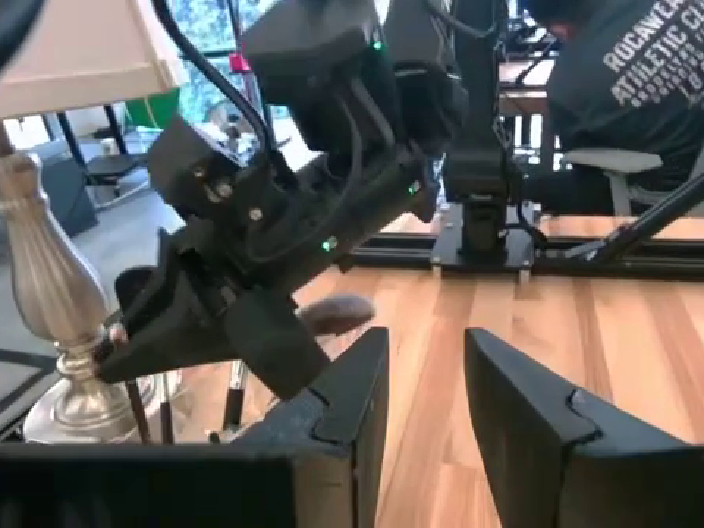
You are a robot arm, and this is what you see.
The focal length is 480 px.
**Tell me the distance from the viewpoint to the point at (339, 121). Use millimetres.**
229 millimetres

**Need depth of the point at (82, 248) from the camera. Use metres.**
3.13 metres

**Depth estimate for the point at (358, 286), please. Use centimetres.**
61 centimetres

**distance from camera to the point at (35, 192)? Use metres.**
0.34 metres

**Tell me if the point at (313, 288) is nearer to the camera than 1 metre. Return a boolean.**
True

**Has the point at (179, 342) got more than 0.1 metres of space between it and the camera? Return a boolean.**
True

